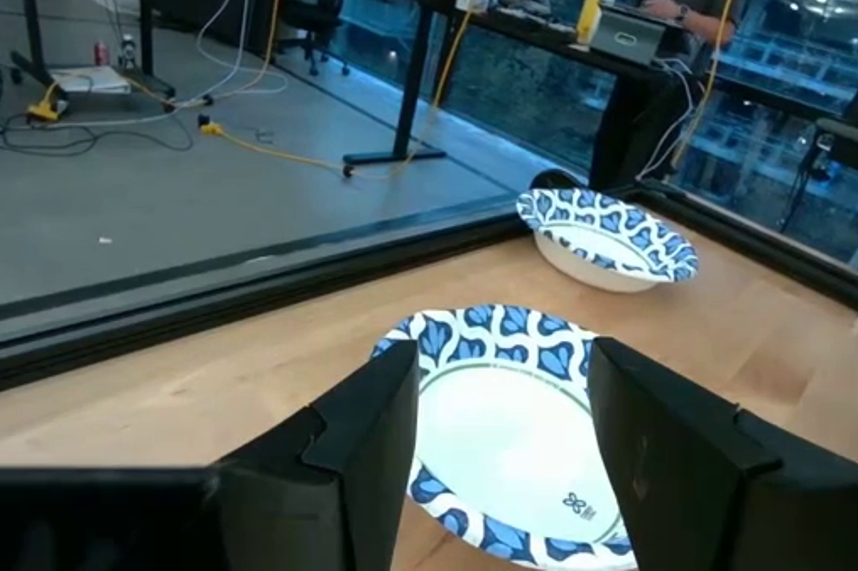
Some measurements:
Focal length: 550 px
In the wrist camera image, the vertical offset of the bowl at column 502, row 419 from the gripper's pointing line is 0.138 meters down.
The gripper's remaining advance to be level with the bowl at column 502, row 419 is 0.179 meters.
